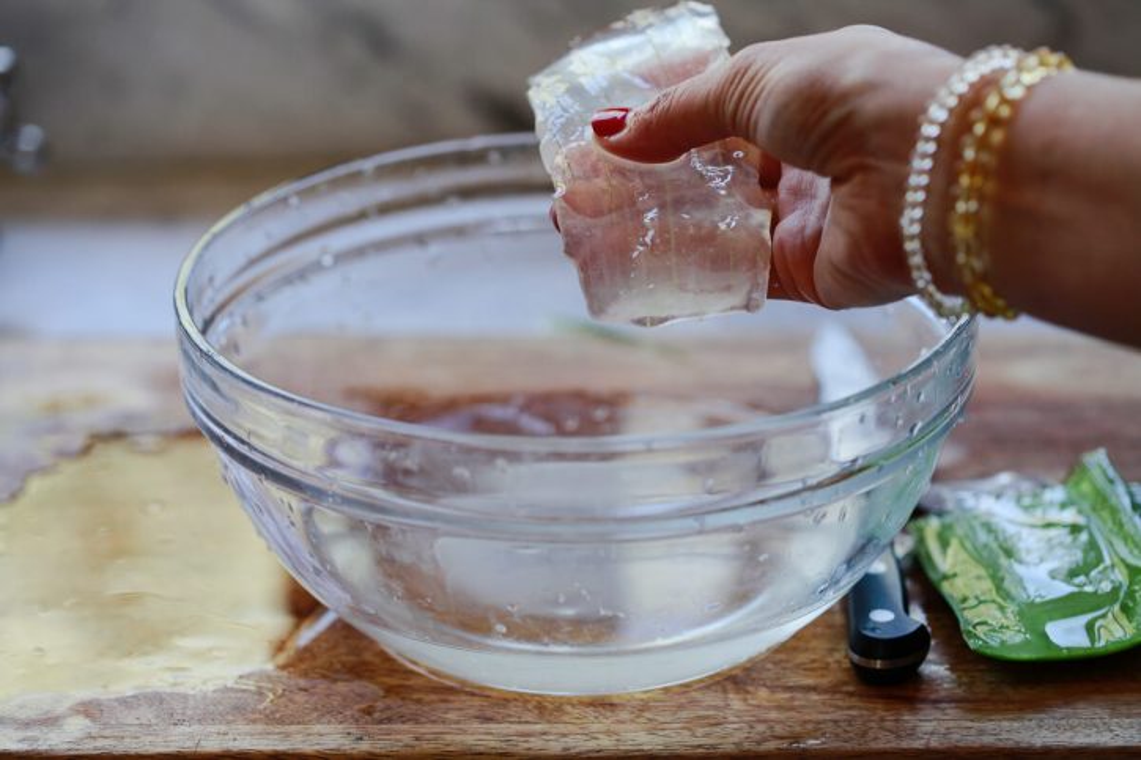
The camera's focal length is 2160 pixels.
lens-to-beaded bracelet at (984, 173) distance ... 54.7 cm
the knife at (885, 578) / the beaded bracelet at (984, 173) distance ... 17.3 cm
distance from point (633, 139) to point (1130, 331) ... 15.4 cm
